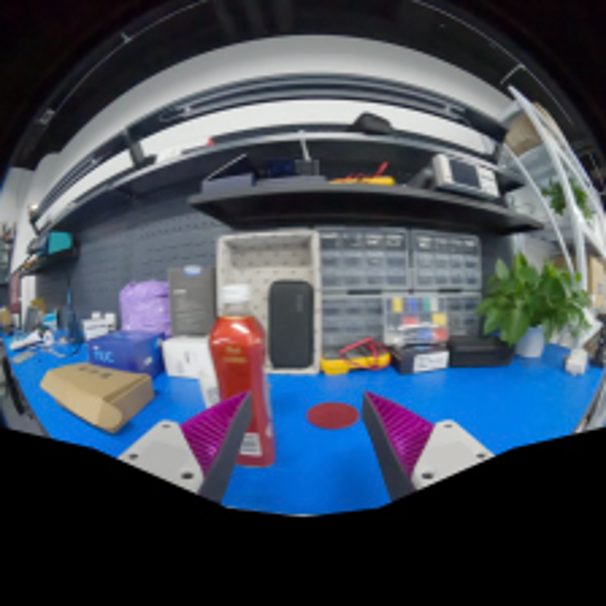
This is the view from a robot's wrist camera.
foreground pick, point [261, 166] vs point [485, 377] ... point [485, 377]
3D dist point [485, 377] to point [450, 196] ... 47 centimeters
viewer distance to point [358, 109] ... 64 centimeters
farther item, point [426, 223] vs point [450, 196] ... point [426, 223]
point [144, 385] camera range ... 36 centimeters
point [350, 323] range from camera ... 66 centimeters
